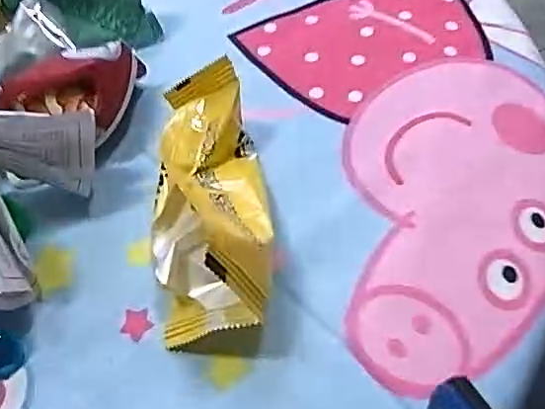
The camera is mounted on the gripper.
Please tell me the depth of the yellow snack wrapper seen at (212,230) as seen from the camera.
0.19 m.
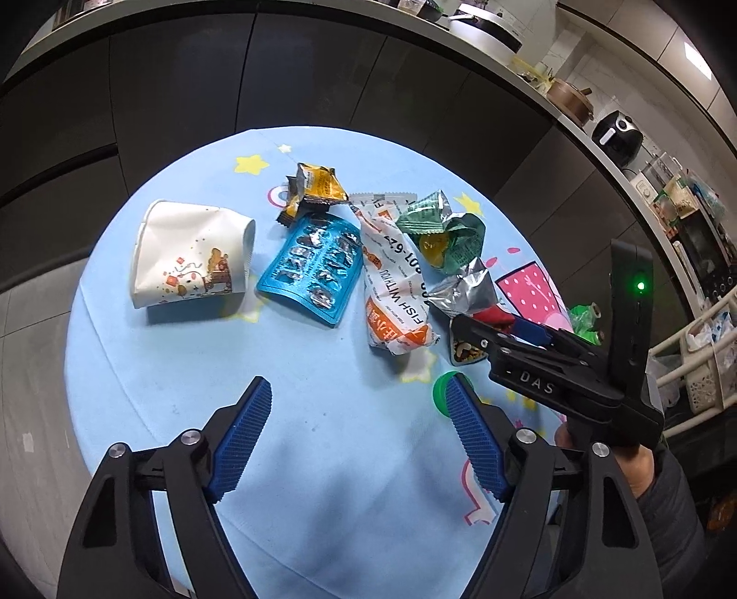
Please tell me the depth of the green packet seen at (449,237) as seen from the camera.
0.22 m.
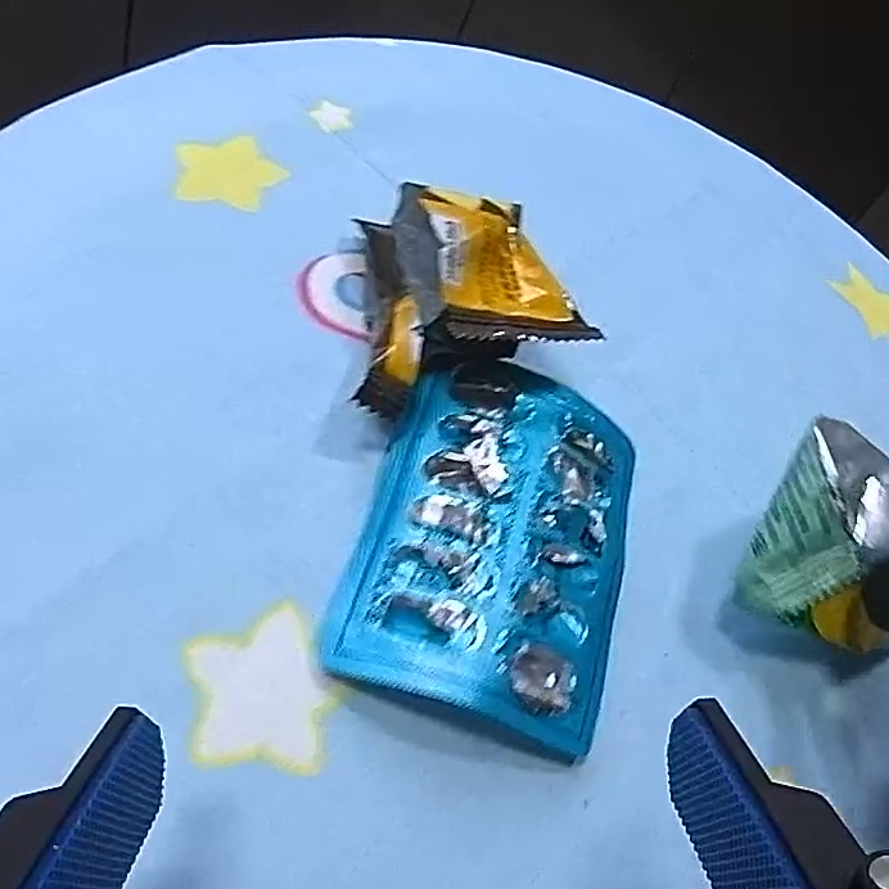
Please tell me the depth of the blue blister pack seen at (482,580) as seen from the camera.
0.18 m.
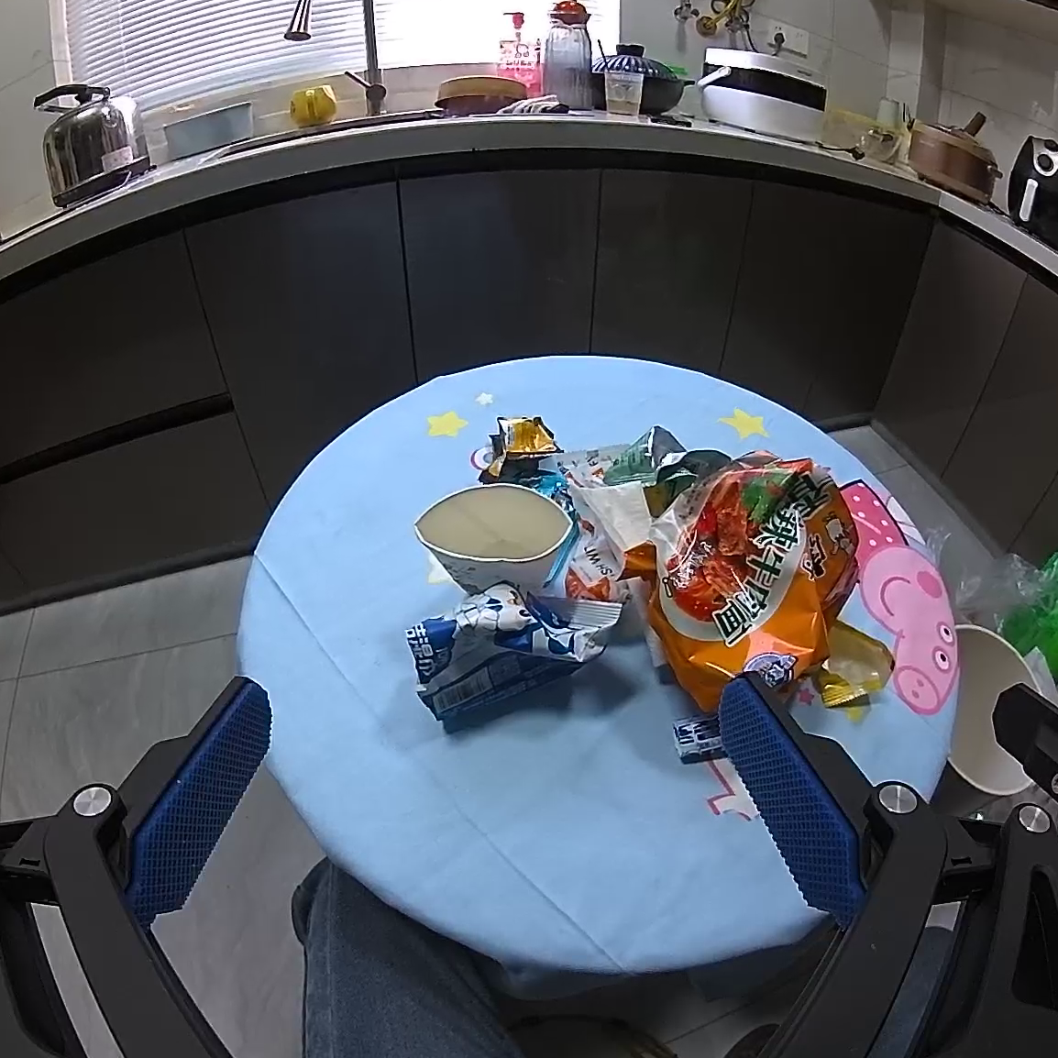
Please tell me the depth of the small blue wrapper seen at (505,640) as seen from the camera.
0.29 m.
